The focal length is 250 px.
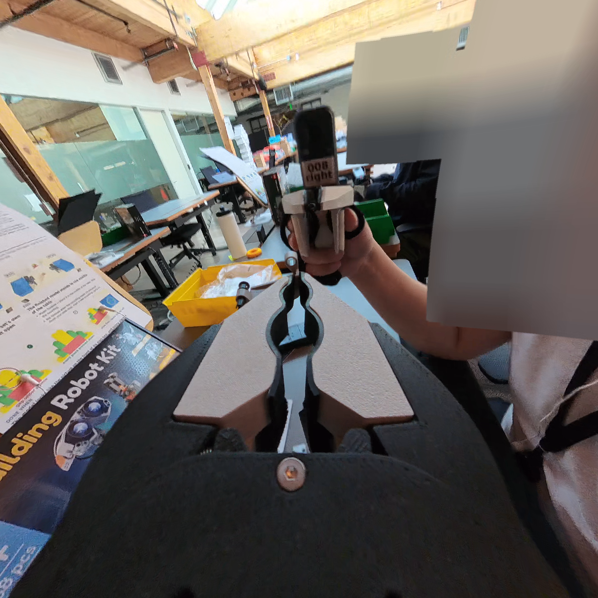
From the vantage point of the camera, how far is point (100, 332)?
0.461 meters

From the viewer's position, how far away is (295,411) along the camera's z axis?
449 mm

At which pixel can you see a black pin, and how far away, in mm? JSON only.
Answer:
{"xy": [242, 293], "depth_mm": 149}

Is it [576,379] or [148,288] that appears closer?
[576,379]

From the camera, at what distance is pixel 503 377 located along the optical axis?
510 mm

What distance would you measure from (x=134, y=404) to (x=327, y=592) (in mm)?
59

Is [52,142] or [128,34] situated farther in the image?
[128,34]

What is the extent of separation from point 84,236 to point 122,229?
66.7cm

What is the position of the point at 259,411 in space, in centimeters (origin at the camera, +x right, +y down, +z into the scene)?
(-1.1, 3.1, 7.0)

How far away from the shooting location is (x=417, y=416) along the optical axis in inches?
2.53

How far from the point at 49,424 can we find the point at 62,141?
563.0cm

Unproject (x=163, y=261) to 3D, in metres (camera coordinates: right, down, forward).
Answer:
(-1.282, -0.356, 2.383)

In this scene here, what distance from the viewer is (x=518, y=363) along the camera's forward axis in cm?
32.2

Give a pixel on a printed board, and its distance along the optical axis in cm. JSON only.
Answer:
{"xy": [48, 291], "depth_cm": 41.9}

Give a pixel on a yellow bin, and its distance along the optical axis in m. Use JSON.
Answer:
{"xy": [197, 307], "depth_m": 0.700}

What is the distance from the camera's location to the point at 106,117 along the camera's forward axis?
462.7 cm

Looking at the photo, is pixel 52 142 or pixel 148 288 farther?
pixel 52 142

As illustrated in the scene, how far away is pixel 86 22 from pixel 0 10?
1.316m

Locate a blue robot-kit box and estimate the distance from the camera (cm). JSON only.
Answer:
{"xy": [74, 420], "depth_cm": 30.6}

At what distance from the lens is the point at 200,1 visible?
4.667m

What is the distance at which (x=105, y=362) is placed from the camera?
1.197 ft
